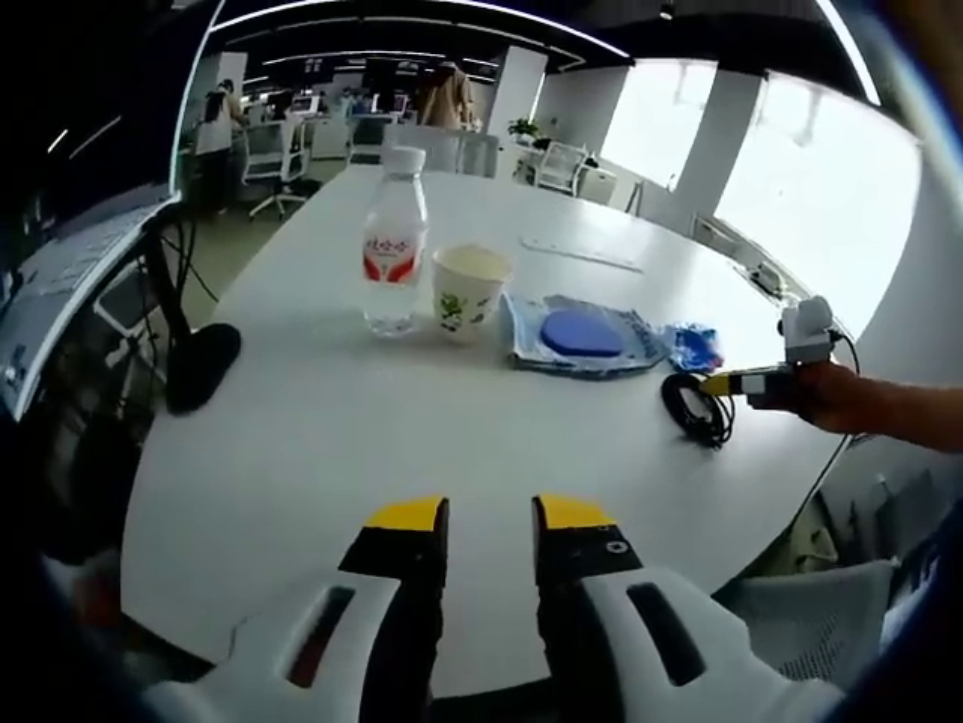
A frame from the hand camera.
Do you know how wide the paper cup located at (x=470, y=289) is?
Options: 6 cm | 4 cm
6 cm
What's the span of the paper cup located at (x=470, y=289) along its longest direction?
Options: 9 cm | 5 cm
9 cm
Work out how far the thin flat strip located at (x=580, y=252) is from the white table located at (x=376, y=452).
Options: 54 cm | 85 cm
54 cm
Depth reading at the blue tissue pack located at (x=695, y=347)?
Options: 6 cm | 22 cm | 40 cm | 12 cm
40 cm
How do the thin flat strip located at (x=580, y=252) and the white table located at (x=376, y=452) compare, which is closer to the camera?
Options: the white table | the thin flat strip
the white table
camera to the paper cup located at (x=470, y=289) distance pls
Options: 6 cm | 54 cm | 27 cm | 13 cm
27 cm
